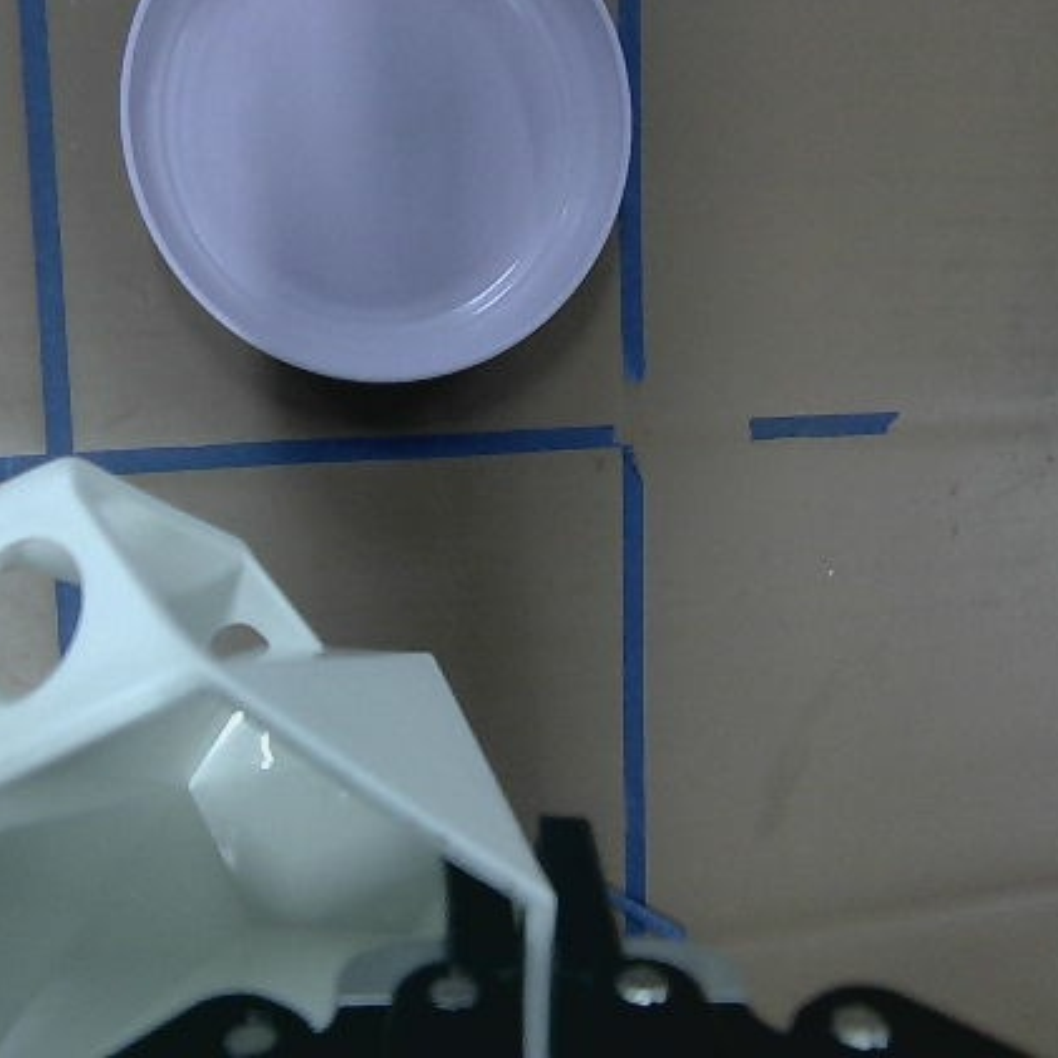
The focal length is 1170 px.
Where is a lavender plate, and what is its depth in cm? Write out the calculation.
Pixel: (378, 109)
Edge pixels: (119, 118), (632, 118)
Size in the image = 632 - 119 = 513 px
True size ≈ 20.6 cm
Depth = focal length · true size / size in the image = 1170 · 20.6 / 513 = 47.0 cm
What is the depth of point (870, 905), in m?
0.586
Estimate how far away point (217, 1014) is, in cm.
10.5
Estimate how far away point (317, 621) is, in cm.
49.0
